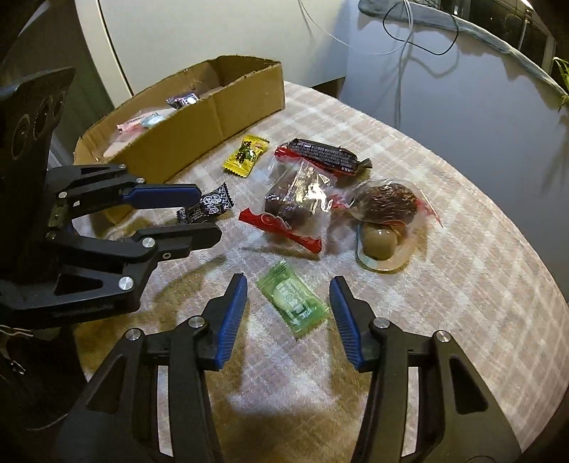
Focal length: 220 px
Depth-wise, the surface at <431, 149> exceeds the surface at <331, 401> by 427 mm.
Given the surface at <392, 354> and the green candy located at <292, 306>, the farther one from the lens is the green candy located at <292, 306>.
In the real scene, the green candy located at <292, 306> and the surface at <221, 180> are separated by 130 mm, point to point.
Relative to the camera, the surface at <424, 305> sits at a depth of 121 mm.
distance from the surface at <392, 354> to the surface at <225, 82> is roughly 407 mm
